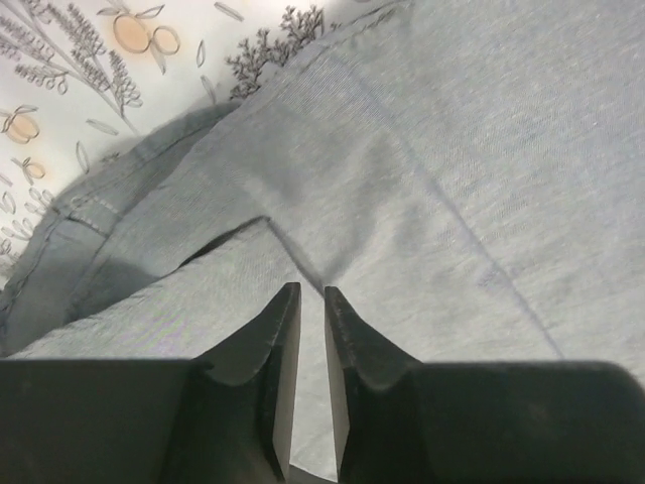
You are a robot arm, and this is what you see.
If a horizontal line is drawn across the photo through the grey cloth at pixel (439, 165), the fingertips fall below it.
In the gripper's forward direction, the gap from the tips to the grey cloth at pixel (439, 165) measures 4.3 cm.
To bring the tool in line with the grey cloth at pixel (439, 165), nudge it right.
